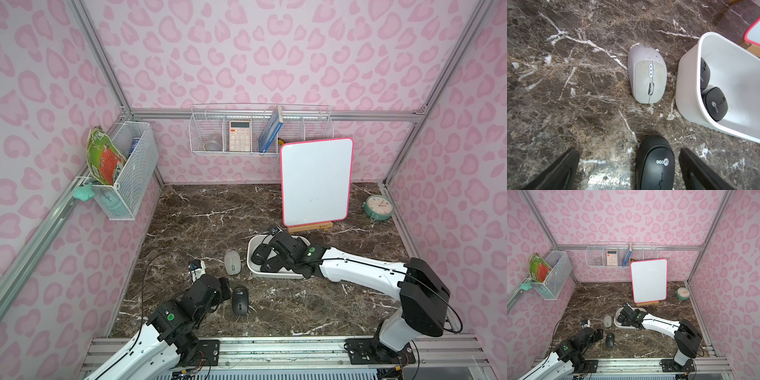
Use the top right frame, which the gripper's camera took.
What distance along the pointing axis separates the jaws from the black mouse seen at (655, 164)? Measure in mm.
32
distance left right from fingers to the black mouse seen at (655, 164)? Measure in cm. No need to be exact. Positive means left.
-4
